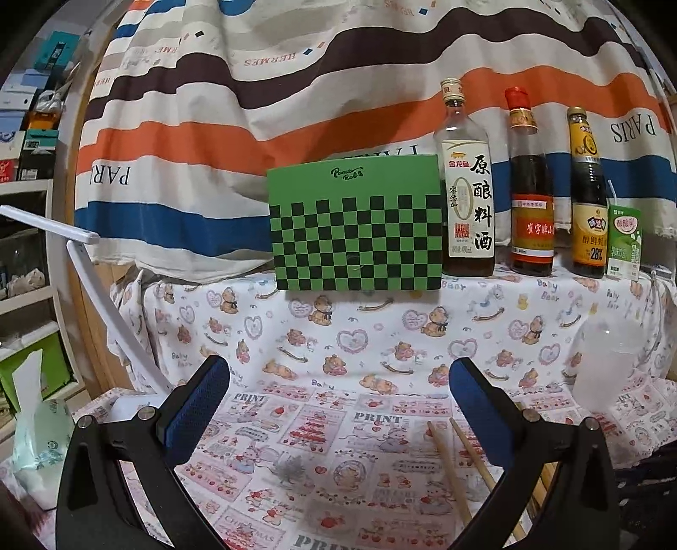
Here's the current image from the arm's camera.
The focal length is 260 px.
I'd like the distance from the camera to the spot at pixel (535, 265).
about 25.3 centimeters

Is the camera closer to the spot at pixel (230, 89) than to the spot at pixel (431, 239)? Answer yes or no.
no

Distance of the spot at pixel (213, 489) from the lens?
about 15.3 centimeters

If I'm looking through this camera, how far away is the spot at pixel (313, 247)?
about 25.6 centimeters

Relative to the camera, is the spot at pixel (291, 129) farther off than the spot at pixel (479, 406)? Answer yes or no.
yes

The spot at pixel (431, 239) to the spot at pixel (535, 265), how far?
about 16.1 centimeters

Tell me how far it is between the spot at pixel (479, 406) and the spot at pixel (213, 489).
about 22.3 centimeters

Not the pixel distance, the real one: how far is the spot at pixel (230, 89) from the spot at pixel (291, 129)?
about 11.8 centimeters

